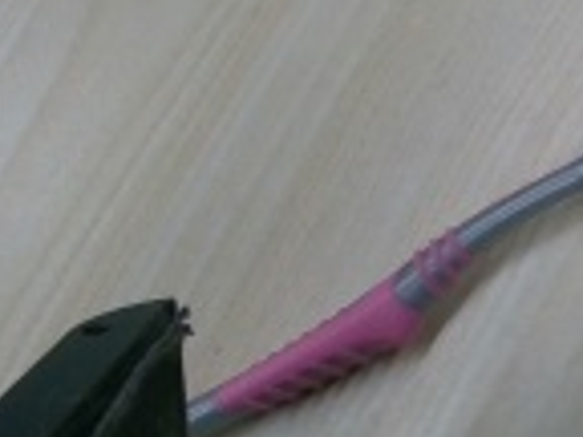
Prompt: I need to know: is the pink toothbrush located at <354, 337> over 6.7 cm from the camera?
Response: yes

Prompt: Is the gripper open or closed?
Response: It can't be told for sure, because only a dark part at the lower left edge is in view.

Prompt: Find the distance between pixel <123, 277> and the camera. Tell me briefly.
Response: Estimated at 18.4 cm.

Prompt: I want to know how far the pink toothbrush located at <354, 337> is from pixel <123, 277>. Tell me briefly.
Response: Straight line: 5.4 cm.

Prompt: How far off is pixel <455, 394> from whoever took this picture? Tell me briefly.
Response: 15.0 cm from the camera.

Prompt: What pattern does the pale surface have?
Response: It has faint streaks running diagonally, like wood grain.

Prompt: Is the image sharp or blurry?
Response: Blurry and low in detail

